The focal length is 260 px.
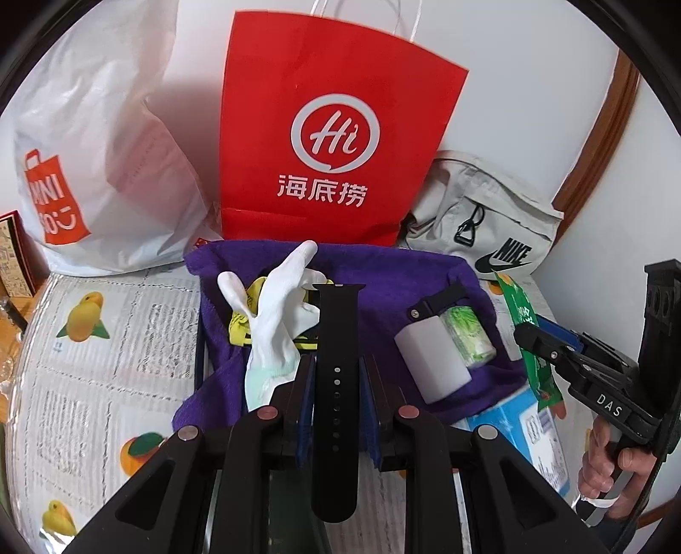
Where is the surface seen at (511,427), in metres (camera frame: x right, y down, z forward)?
(0.162, 0.121, 0.180)

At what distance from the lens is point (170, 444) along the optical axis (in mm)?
57

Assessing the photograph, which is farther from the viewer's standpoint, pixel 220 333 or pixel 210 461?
pixel 220 333

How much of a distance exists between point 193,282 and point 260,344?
0.136 metres

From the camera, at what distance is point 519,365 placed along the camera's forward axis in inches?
10.43

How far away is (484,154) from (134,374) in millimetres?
595

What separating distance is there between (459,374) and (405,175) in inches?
8.60

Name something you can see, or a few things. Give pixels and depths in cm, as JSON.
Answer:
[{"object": "black watch strap", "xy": [337, 341], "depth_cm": 13.1}, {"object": "green tissue pack", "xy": [468, 337], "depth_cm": 27.1}, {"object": "purple towel", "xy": [383, 264], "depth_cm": 32.1}, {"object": "white roll", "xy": [430, 362], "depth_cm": 23.2}, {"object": "green packet", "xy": [544, 378], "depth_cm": 15.0}, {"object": "white sock", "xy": [273, 315], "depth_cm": 18.5}]

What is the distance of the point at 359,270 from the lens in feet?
1.030

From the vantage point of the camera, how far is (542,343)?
5.55 inches

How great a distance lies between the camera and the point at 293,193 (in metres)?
0.264

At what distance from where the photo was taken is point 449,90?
0.597ft

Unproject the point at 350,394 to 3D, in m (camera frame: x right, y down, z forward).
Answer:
(0.006, 0.045, 0.114)

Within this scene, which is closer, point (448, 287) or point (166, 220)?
point (166, 220)

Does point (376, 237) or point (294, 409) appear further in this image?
point (376, 237)

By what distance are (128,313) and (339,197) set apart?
10.33 inches

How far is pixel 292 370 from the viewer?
19.9 centimetres

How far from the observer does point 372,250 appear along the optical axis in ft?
1.016
